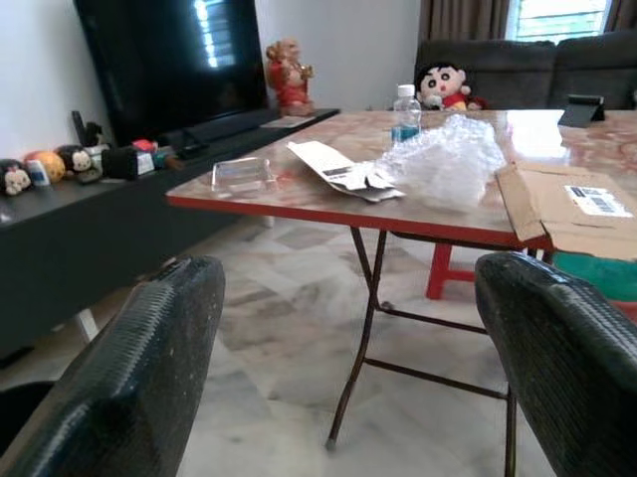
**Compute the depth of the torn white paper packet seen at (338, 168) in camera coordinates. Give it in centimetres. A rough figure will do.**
65 centimetres.

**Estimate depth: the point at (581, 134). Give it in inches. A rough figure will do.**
35 inches.

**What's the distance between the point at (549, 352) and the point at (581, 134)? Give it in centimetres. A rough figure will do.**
100 centimetres.

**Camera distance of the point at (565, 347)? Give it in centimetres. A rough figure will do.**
7 centimetres.

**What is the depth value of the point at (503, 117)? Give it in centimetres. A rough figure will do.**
111 centimetres.

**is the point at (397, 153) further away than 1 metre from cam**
No.

